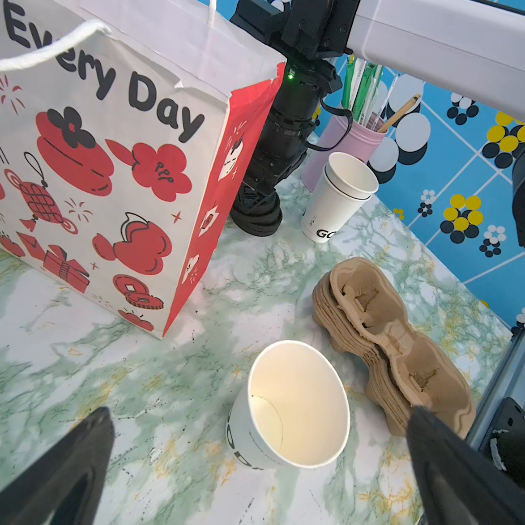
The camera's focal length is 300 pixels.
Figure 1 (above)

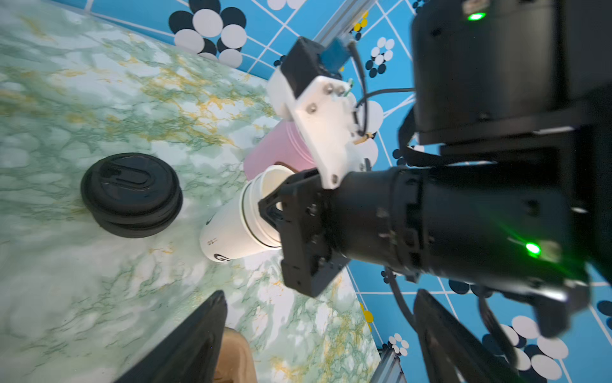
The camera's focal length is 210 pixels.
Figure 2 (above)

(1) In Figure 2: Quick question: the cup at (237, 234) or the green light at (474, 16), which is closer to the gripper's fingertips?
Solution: green light
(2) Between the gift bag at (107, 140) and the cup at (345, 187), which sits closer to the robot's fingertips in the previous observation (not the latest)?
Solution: gift bag
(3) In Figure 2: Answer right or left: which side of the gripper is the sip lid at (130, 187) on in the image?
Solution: left
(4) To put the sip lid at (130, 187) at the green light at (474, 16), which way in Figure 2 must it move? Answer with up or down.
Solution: up
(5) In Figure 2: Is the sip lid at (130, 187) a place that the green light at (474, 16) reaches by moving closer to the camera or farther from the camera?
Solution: farther
